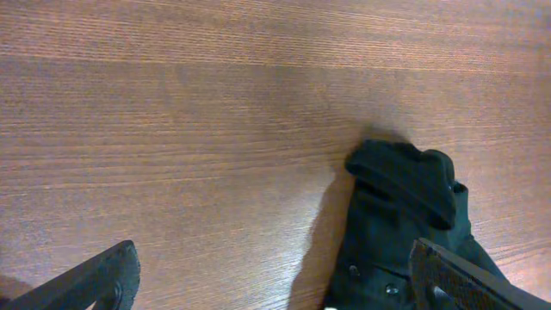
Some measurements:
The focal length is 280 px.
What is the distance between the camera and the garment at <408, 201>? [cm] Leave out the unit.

27

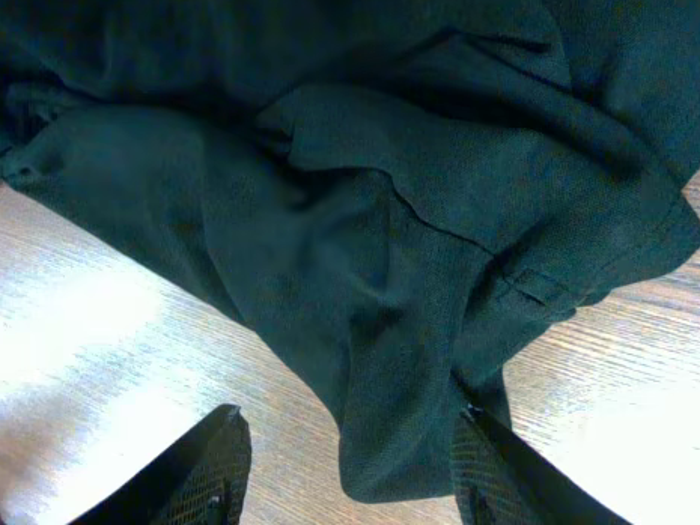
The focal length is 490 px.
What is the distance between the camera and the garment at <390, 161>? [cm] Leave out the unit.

20

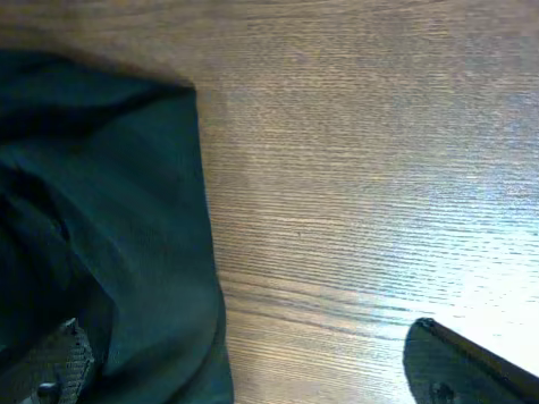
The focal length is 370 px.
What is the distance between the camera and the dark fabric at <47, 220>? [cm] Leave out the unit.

21

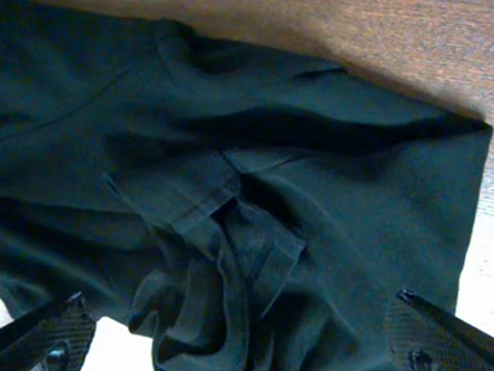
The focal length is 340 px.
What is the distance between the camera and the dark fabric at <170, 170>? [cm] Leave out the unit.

18

